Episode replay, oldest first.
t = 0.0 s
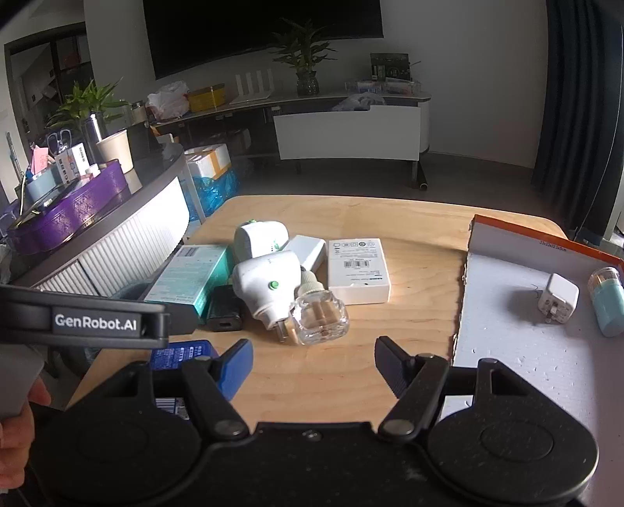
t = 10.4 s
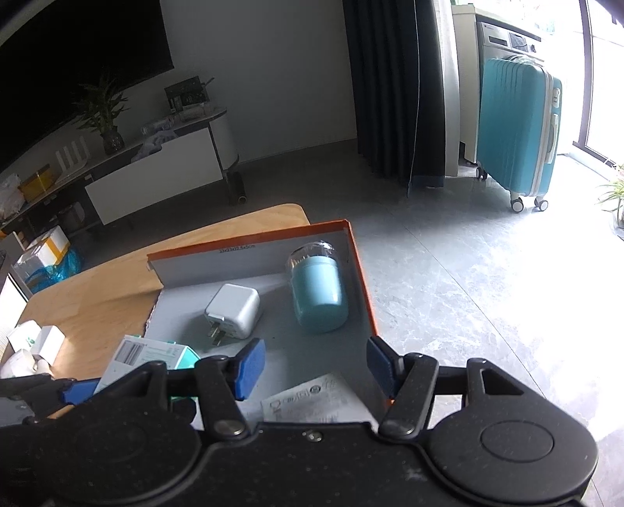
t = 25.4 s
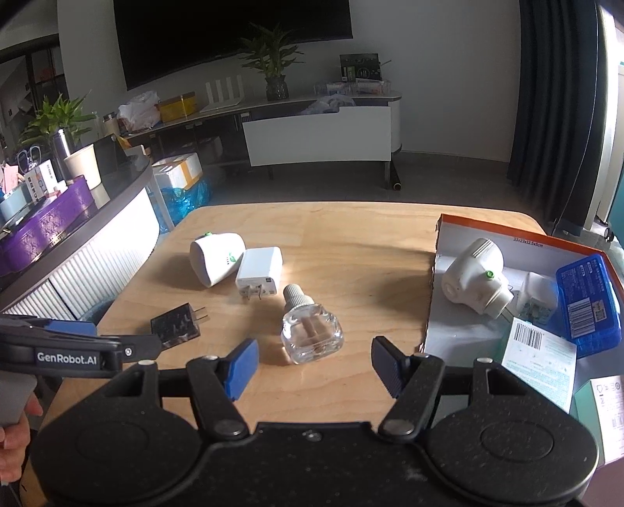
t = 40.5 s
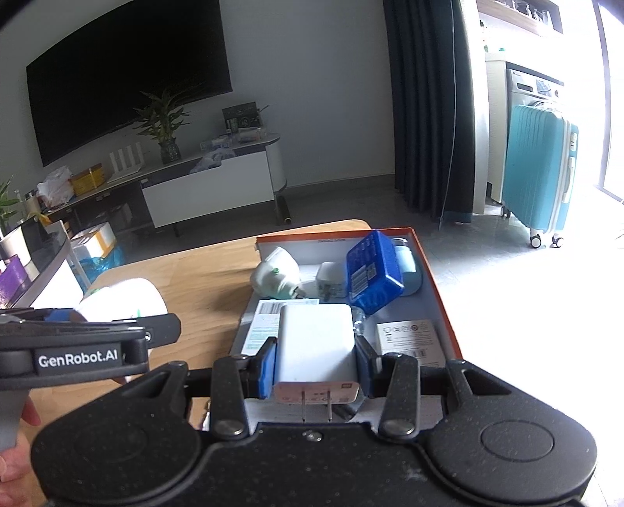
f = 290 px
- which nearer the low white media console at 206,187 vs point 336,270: Point 336,270.
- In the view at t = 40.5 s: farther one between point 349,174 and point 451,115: Point 349,174.
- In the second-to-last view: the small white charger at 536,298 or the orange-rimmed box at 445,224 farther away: The orange-rimmed box.
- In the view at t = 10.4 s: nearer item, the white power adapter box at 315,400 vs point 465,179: The white power adapter box at 315,400.
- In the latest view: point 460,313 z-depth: 81.2cm.
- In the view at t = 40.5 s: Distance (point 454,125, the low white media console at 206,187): 106.6cm.
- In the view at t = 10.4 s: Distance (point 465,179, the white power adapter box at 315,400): 136.9cm.
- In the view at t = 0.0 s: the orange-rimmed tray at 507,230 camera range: 27.8cm.
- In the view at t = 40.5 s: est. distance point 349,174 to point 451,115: 80.9cm.
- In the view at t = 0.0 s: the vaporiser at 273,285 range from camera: 24.6cm.
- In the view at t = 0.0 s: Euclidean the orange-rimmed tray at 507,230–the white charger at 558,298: 10.2cm.
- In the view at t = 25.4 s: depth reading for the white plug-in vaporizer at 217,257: 29.0cm.
